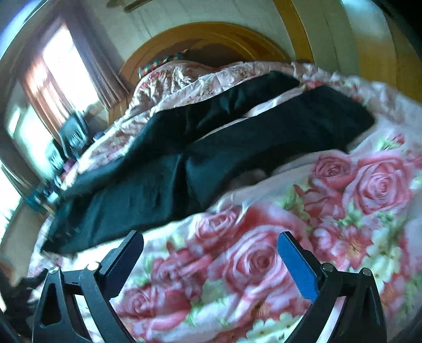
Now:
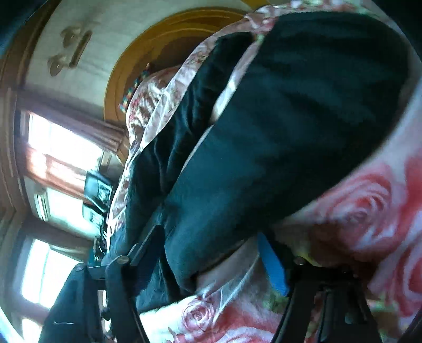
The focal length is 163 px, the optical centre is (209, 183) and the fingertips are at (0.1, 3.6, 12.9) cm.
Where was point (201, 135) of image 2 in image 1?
[237, 119]
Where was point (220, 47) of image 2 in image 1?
[277, 76]
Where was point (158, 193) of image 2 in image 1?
[176, 141]
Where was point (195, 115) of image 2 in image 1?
[237, 105]
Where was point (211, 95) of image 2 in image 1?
[256, 100]
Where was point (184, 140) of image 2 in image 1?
[220, 115]
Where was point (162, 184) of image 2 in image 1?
[185, 136]
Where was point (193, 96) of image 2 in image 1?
[238, 94]
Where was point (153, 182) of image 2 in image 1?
[174, 134]
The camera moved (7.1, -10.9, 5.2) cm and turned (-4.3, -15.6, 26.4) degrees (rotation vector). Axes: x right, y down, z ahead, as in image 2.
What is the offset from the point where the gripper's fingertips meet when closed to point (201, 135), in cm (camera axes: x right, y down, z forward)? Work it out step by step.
In image 1: (237, 119)
Lens distortion: too large to triangulate
Depth by eye ≈ 22.8 cm
Right of the camera ≈ -1.1 cm
Down from the camera ≈ -7.0 cm
Offset = (right, down, depth) - fingertips = (-1.1, -7.0, 22.8) - (0.1, 3.6, 12.9) = (-1.2, -10.6, 9.9) cm
Between the fingers? no
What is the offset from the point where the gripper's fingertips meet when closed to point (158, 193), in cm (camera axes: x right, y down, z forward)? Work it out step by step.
In image 1: (176, 141)
Lens distortion: small
With the camera's turn undone = (176, 141) rotated by (4.3, 15.6, -26.4) degrees = (201, 139)
Disparity in y = 139 - 193 = -54 px
Pixels from centre = 139 - 183 = -44 px
Depth = (focal length × move down - pixels from centre × move ahead) / disparity = (163 × (-10.9) - (-44) × 5.2) / (-54) = (-1776.7 - (-228.8)) / (-54) = -1547.9 / (-54) = 28.7 cm
Right of the camera ≈ -9.3 cm
Down from the camera ≈ 1.7 cm
Offset = (right, down, depth) - fingertips = (-9.3, 1.7, 28.7) - (0.1, 3.6, 12.9) = (-9.4, -1.9, 15.8) cm
Between the fingers? no
